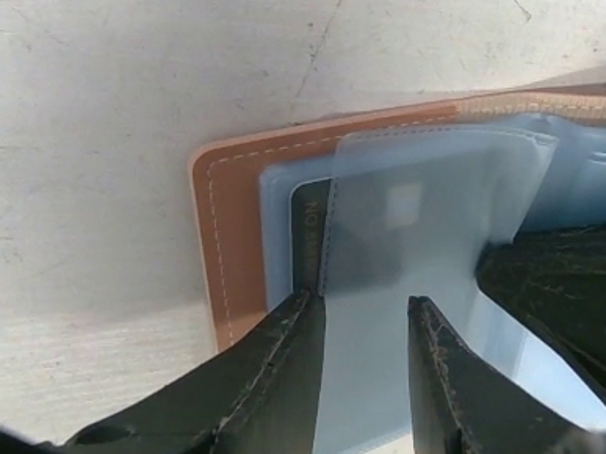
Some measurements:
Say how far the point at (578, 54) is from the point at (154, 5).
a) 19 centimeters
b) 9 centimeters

b

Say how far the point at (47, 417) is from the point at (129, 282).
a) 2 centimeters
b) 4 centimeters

b

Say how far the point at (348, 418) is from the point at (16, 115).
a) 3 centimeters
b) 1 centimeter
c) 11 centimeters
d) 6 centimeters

c

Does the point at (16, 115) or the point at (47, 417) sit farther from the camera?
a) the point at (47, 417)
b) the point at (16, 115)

a

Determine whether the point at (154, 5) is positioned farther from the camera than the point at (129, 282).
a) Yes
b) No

b

